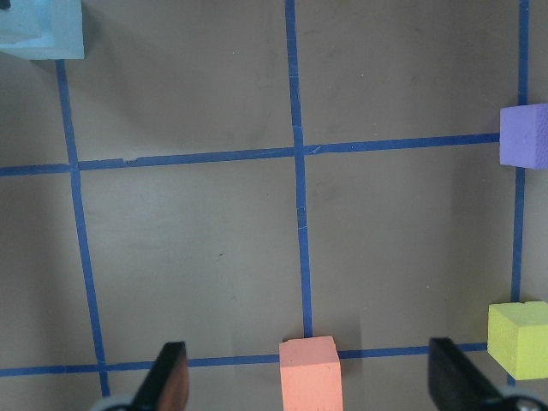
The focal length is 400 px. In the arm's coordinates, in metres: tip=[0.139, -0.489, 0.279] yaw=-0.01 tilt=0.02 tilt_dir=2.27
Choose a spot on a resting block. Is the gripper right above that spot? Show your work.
Resting block: at (518, 325)
Where the gripper would land: (290, 233)
Gap right in the image ~ 0.227 m
Gap up in the image ~ -0.093 m
Image right, in the arm's axes = (cos(yaw), sin(yaw)) = (cos(-0.01), sin(-0.01)) = (1.000, -0.010)
Image up, in the arm's axes = (-sin(yaw), cos(yaw)) = (0.010, 1.000)
Move = gap right * image right + gap up * image up = 0.227 * (1.000, -0.010) + (-0.093) * (0.010, 1.000) = (0.226, -0.095) m
Target = tip + move = (0.139, -0.489) + (0.226, -0.095) = (0.365, -0.584) m
Distance to move = sqrt(0.226**2 + (-0.095)**2) = 0.245 m
Lined up (within 0.02 m)? 0.245 >= 0.02, so no
